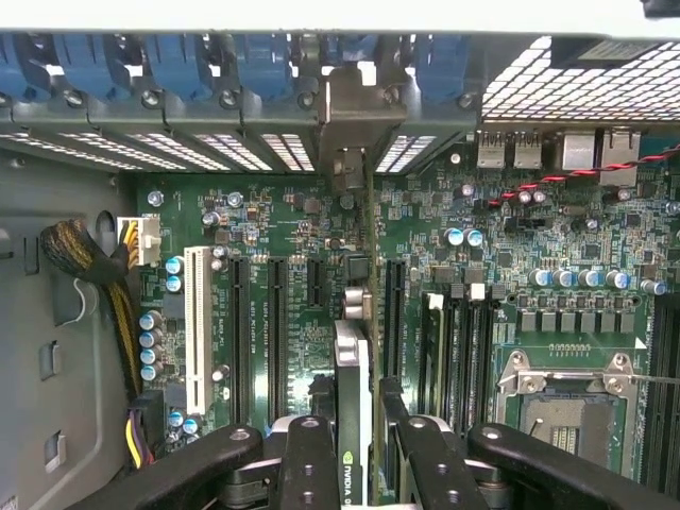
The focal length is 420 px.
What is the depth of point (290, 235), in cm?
22.0
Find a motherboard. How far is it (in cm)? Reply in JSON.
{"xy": [513, 305], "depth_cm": 22.2}
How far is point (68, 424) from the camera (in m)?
0.18
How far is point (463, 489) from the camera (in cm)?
7.4
